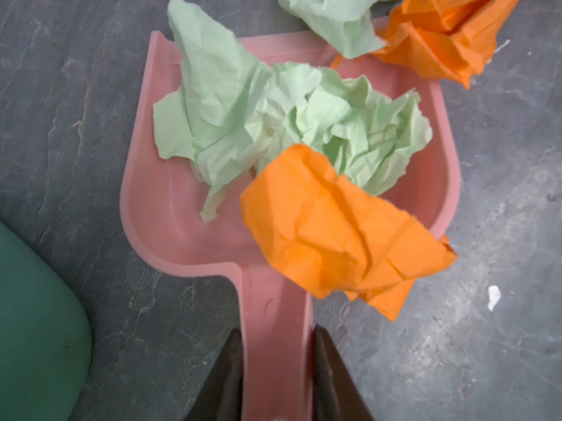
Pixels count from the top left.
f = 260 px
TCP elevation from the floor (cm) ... 5.0
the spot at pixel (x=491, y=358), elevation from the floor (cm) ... 0.0
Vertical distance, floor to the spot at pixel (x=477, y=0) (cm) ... 4.4
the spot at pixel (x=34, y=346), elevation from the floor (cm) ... 3.5
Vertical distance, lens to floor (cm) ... 14.6
